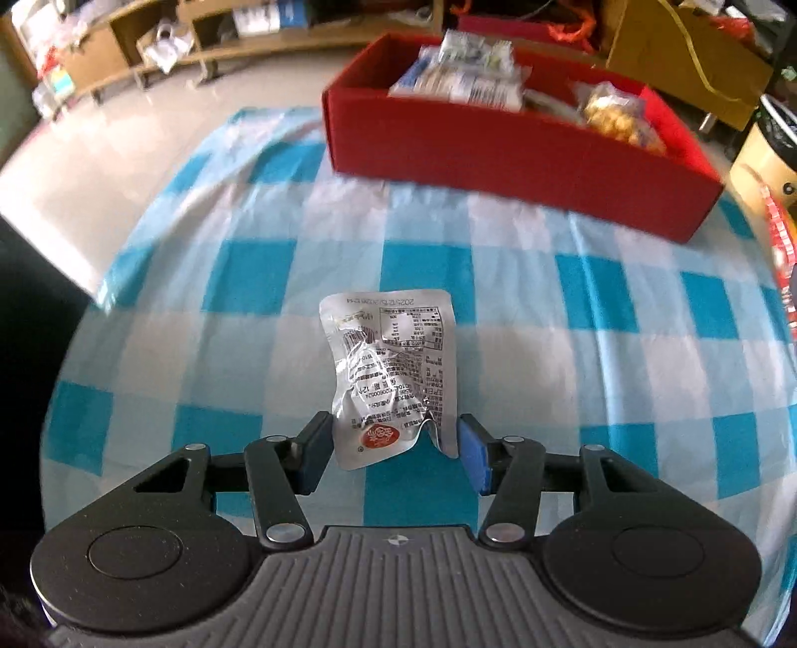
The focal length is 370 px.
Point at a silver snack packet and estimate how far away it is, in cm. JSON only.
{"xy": [393, 369], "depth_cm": 15.2}
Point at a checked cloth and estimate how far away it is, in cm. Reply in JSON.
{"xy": [239, 349], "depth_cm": 20.0}
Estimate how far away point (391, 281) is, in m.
0.216
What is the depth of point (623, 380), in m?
0.190
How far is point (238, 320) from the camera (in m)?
0.207
